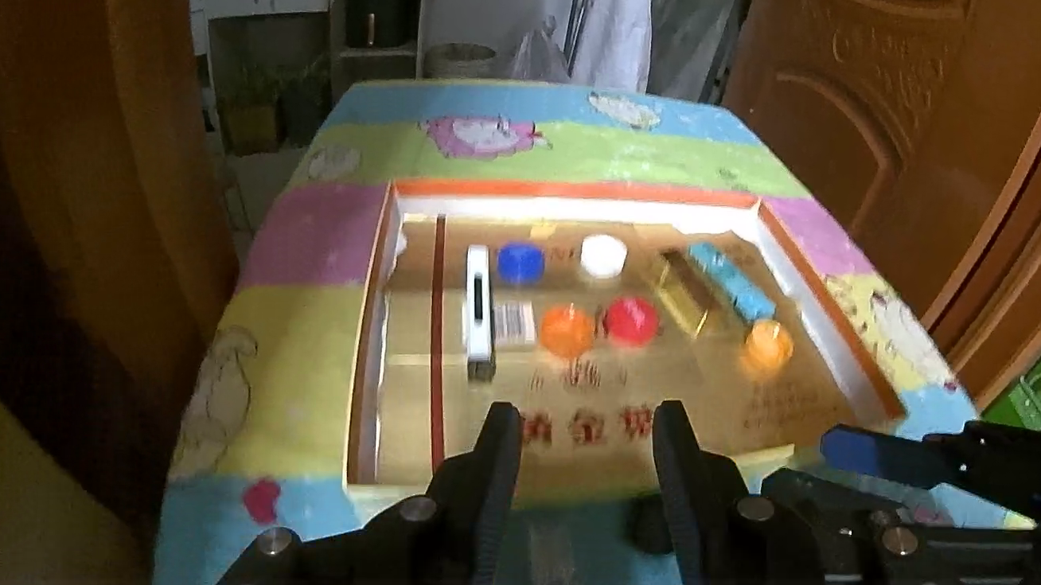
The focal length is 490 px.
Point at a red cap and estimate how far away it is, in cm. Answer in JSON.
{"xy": [629, 320], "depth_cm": 28.1}
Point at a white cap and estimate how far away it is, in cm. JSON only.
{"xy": [602, 255], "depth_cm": 32.6}
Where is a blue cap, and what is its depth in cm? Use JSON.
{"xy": [518, 262], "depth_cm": 30.2}
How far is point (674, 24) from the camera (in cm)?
156.4
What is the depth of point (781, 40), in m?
0.941
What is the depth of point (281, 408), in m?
0.207
